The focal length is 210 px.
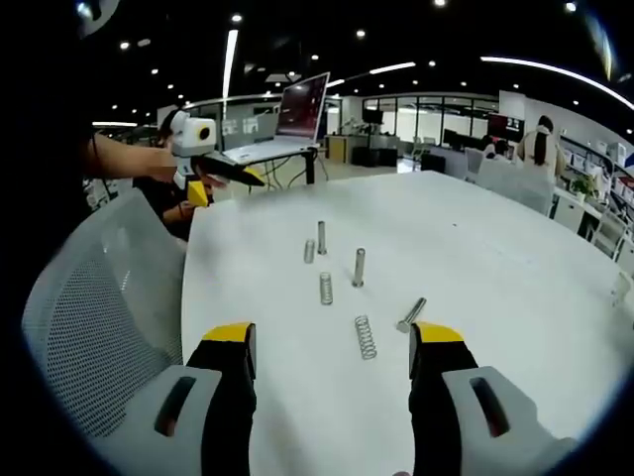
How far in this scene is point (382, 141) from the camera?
5.01 metres

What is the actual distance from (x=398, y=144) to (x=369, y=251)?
5.92m

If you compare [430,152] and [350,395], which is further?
[430,152]

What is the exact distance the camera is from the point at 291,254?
1.191ft

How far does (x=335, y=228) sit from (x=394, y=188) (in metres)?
0.40

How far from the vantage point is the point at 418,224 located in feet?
1.52

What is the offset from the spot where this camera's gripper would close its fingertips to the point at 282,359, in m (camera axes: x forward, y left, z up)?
(0.062, 0.048, -0.069)

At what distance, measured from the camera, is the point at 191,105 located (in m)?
4.15

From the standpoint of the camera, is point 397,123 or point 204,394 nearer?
point 204,394

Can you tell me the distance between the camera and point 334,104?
17.514ft

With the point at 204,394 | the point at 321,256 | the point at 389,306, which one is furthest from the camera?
the point at 321,256

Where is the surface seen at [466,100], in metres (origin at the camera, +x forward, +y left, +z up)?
(3.840, -3.788, 3.582)

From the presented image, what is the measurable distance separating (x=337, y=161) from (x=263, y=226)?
4959mm

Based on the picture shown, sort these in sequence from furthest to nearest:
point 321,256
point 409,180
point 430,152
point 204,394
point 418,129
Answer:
point 418,129
point 430,152
point 409,180
point 321,256
point 204,394

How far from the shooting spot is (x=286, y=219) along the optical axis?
19.49 inches

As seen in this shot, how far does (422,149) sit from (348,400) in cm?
563.7

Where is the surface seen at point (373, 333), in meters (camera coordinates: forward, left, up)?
(0.217, -0.056, -0.114)

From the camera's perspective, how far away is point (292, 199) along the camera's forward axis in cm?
61.8

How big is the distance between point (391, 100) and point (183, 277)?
654.7 centimetres

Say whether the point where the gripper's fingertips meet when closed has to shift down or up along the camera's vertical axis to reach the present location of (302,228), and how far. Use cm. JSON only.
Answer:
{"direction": "up", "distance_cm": 7.3}

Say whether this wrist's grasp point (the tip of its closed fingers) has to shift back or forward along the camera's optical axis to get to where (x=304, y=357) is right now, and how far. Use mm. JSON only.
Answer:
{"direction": "forward", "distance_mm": 66}

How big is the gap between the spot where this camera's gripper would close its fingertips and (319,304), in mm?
138

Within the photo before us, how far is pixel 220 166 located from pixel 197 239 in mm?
187

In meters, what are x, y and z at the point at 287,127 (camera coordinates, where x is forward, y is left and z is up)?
(0.727, 0.144, 0.409)

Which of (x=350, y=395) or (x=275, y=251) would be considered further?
(x=275, y=251)

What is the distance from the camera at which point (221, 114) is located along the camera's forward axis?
4.59 meters

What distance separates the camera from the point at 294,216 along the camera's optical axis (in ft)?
1.67
